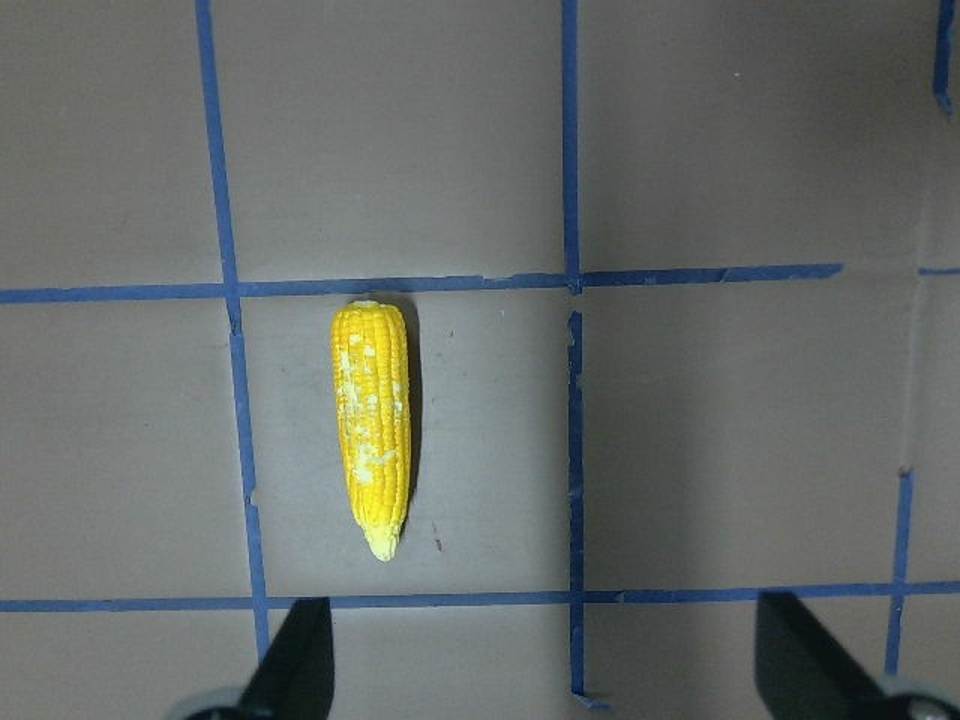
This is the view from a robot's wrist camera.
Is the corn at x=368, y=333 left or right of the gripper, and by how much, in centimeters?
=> left 8.8 centimeters
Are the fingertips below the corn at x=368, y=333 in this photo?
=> yes
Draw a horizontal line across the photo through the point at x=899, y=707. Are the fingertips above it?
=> yes
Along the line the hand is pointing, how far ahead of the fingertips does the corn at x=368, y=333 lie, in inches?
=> roughly 11.2 inches
